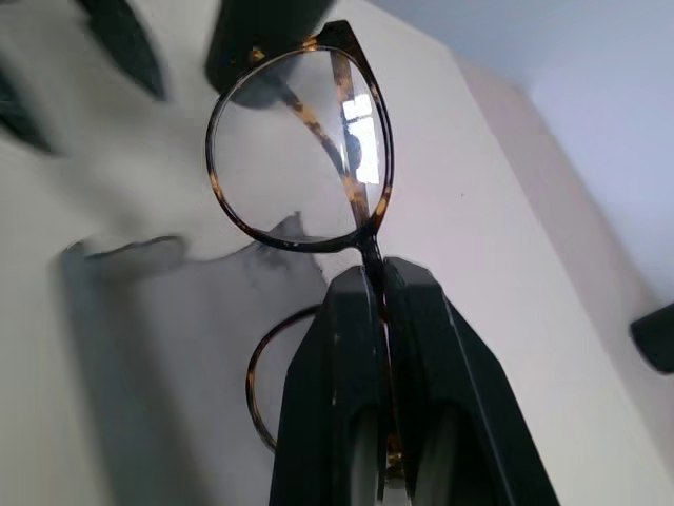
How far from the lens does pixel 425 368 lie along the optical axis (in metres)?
0.062

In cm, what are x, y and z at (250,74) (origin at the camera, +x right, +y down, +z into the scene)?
(-2.4, -5.3, 12.3)

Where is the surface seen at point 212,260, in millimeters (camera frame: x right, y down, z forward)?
(-64, 4, 221)

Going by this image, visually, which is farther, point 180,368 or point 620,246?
point 620,246

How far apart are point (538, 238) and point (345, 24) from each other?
1.360ft

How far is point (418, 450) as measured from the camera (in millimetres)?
64

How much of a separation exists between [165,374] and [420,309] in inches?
5.56

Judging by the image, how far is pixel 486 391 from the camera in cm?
6.1

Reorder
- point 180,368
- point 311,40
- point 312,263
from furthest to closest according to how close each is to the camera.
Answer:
point 312,263 → point 180,368 → point 311,40

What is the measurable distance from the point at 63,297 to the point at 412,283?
16.1 cm

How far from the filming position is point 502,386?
63 millimetres

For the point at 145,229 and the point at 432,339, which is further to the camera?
the point at 145,229

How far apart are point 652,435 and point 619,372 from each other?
57mm

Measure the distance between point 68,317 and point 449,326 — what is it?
0.165 metres

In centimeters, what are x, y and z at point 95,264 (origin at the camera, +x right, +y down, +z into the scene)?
(-10.8, 0.5, 18.8)

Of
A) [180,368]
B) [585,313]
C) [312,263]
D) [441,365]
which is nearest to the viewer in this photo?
[441,365]

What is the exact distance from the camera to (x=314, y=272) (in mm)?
255

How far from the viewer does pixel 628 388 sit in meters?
0.385

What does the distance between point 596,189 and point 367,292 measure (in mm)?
665

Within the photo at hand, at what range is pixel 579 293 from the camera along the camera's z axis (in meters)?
0.438

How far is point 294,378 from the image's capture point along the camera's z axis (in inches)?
2.58

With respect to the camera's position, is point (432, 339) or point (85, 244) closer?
point (432, 339)

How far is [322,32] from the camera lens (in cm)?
11.1
